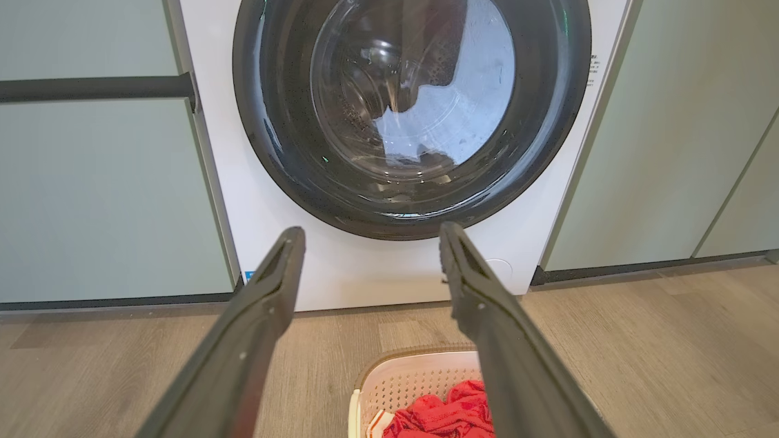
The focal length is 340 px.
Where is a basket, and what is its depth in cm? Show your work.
Location: (406, 376)
Edges: (348, 421), (460, 351)
Span in pixels = sqrt((460 - 348)^2 + (421 - 351)^2) = 132 px
Physical span: about 18.7 cm
Distance = focal length * physical span / span in pixels = 340 * 18.7 / 132 = 48.2 cm
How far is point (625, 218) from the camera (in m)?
0.712
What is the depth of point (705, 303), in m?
0.792
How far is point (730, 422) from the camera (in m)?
0.547
